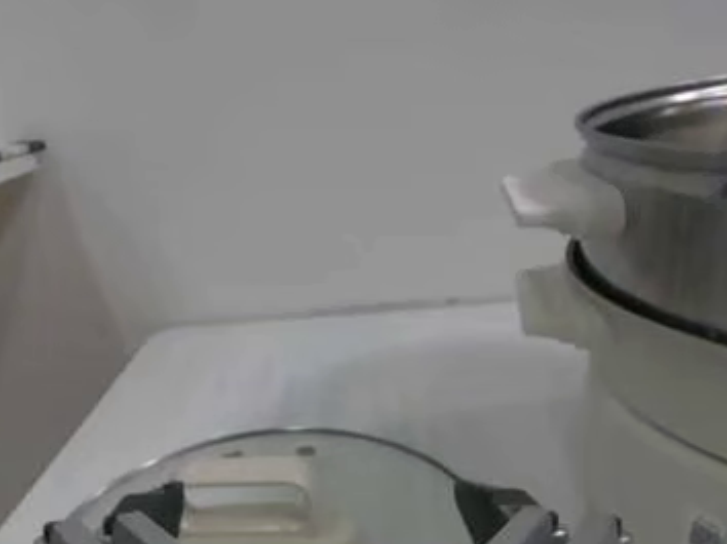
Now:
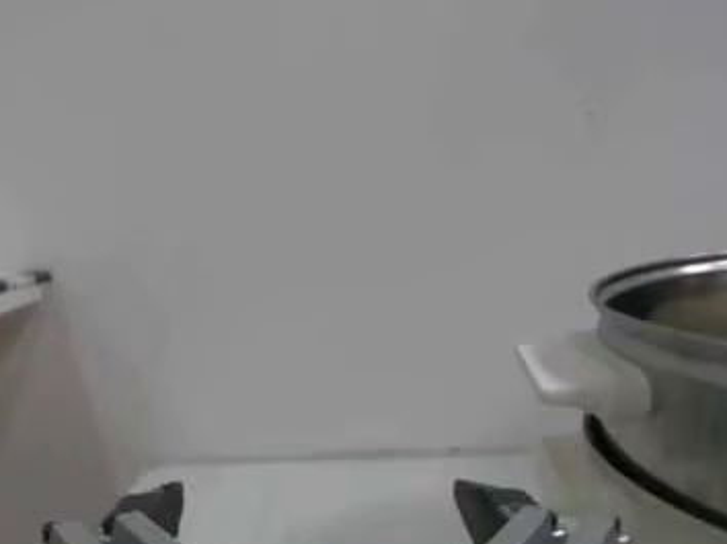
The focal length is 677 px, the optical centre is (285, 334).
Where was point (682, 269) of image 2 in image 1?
[673, 98]
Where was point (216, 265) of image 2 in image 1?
[210, 125]
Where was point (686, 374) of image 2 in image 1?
[663, 186]
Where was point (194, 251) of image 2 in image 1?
[186, 111]
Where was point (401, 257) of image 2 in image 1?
[397, 108]
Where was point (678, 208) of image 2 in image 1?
[687, 41]
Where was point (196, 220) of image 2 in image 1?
[186, 78]
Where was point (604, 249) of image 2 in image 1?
[607, 90]
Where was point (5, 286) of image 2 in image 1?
out of view
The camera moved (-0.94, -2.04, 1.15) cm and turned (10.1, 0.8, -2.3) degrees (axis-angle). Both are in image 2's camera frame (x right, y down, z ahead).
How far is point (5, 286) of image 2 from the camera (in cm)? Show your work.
In image 1: out of view, so can't triangulate
Depth ≈ 65.7 cm
